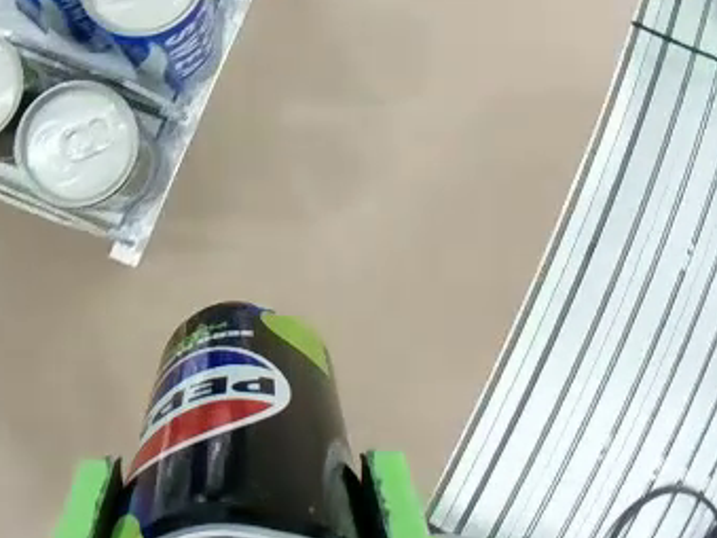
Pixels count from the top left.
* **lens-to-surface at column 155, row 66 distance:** 33.8 centimetres
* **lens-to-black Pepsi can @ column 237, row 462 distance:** 13.3 centimetres
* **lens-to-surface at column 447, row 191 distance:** 44.6 centimetres
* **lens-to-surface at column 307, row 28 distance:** 43.0 centimetres
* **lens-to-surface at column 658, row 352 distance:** 61.4 centimetres
